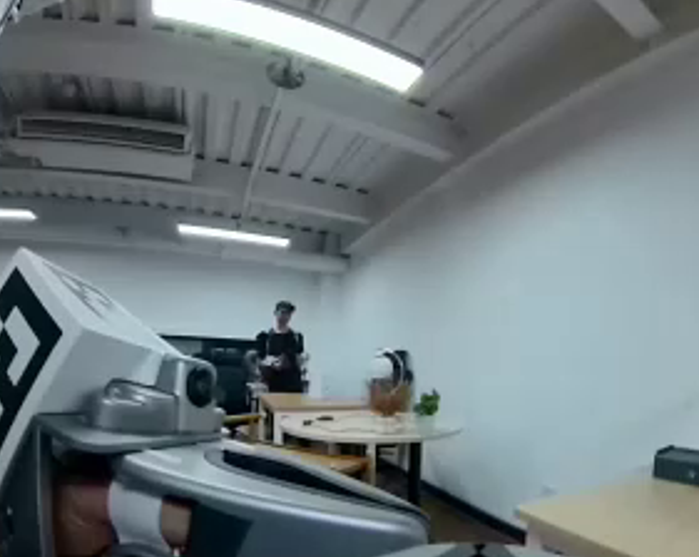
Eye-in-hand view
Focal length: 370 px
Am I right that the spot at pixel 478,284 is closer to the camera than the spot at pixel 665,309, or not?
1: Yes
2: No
2
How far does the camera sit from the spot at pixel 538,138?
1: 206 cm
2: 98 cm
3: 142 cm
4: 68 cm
1
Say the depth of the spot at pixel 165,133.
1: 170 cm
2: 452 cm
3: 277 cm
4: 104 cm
3
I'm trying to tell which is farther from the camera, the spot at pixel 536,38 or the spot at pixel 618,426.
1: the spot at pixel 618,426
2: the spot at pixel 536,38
2
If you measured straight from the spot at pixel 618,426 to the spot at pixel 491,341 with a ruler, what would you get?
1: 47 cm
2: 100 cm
2
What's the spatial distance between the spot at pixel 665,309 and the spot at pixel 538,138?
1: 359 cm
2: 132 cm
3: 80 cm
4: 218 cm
2
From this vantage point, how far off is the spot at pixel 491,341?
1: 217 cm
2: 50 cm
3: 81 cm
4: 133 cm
1
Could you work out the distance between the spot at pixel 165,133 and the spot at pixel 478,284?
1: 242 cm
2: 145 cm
1
